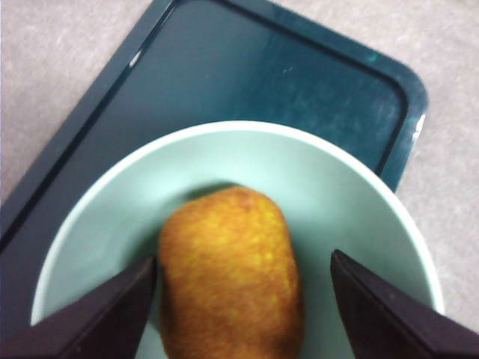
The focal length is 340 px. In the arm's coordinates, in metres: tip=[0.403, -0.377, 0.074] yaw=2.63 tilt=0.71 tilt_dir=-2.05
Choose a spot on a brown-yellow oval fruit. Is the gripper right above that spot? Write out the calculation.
Brown-yellow oval fruit: pixel (233, 277)
Spot straight below the gripper: (247, 261)
Offset right in the picture: about -0.005 m
Offset up in the picture: about -0.006 m
Picture right, in the arm's axes = (cos(yaw), sin(yaw)) = (cos(2.63), sin(2.63)) = (-0.872, 0.490)
Picture up, in the arm's axes = (-sin(yaw), cos(yaw)) = (-0.490, -0.872)
Move = offset right * picture right + offset up * picture up = -0.005 * (-0.872, 0.490) + (-0.006) * (-0.490, -0.872) = (0.007, 0.003) m
Target = tip + move = (0.403, -0.377) + (0.007, 0.003) = (0.410, -0.374) m
Distance to move = sqrt(0.007^2 + 0.003^2) = 0.008 m
Lined up (within 0.02 m)? 0.008 < 0.02, so yes
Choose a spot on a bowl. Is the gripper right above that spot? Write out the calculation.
Bowl: pixel (299, 149)
Spot straight below the gripper: (247, 261)
Offset right in the picture: about 0.020 m
Offset up in the picture: about 0.039 m
Picture right, in the arm's axes = (cos(yaw), sin(yaw)) = (cos(2.63), sin(2.63)) = (-0.872, 0.490)
Picture up, in the arm's axes = (-sin(yaw), cos(yaw)) = (-0.490, -0.872)
Move = offset right * picture right + offset up * picture up = 0.020 * (-0.872, 0.490) + 0.039 * (-0.490, -0.872) = (-0.037, -0.024) m
Target = tip + move = (0.403, -0.377) + (-0.037, -0.024) = (0.366, -0.401) m
Distance to move = sqrt((-0.037)^2 + (-0.024)^2) = 0.044 m
Lined up (within 0.02 m)? 0.044 >= 0.02, so no
